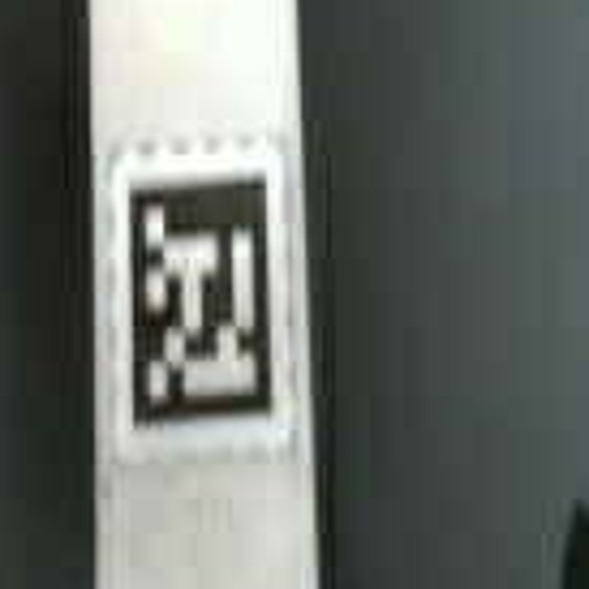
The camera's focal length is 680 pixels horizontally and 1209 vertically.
Q1. From this vantage point, how far off is the tagged leg at (199, 174)?
A1. Around 3.8 in.

Q2. is pixel (221, 277) closer than 6 in to the camera
A2. Yes.

Q3. Find the depth of pixel (58, 492).
A3. Around 4.8 in.

Q4. Could you estimate how far pixel (126, 513) is from the camera?
A4. Around 3.7 in.

Q5. Estimate the camera's range to pixel (573, 2).
A5. Around 5.3 in.

Q6. Compute the norm of the vector from the tagged leg at (199, 174) to pixel (126, 513).
A6. Around 1.1 in.

Q7. How far from the camera would you say pixel (79, 410) is?
A7. Around 4.8 in.

